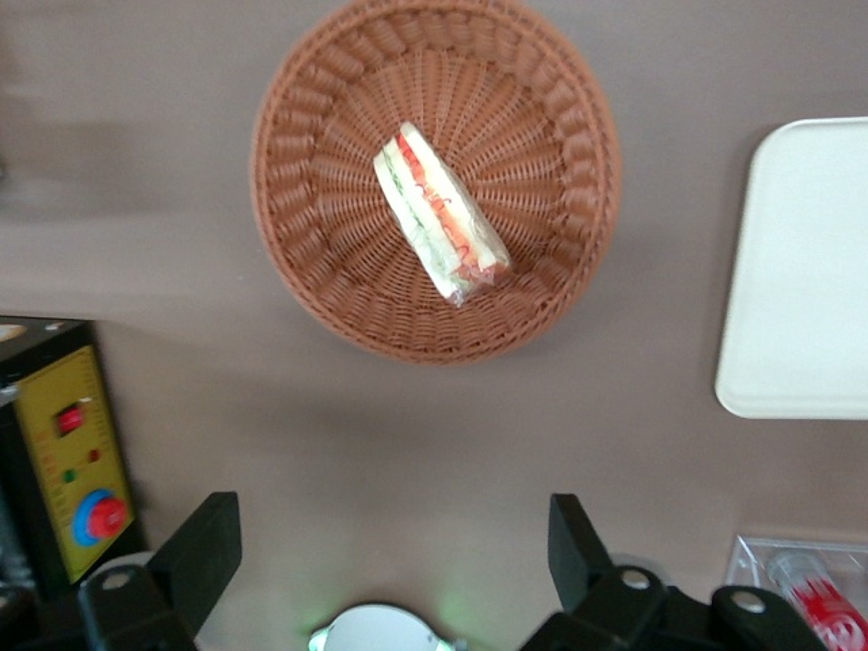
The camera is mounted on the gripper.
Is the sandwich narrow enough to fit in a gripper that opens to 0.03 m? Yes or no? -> no
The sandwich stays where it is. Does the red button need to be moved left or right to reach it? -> right
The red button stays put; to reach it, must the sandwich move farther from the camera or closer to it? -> farther
